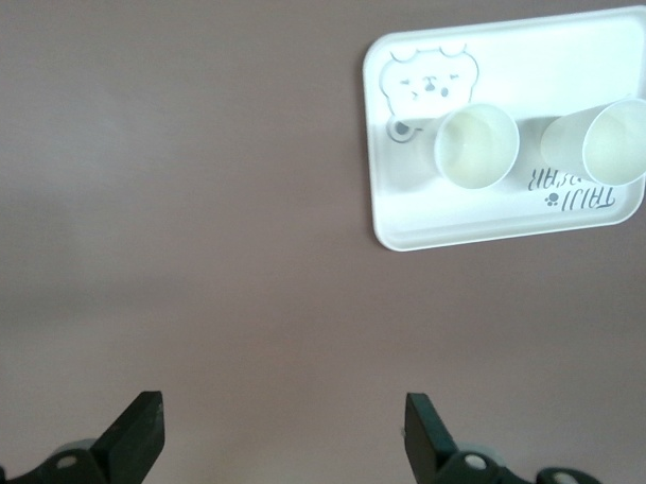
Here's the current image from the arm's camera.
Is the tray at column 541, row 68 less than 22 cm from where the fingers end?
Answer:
No
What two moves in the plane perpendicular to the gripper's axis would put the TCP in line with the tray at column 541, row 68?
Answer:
Right by 25.0 cm and up by 23.7 cm
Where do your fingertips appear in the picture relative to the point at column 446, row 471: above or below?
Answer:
Above
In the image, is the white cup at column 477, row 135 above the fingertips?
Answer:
Yes
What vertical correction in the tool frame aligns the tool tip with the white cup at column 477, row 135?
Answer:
Up by 17.0 cm
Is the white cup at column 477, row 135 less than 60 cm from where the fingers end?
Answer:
Yes
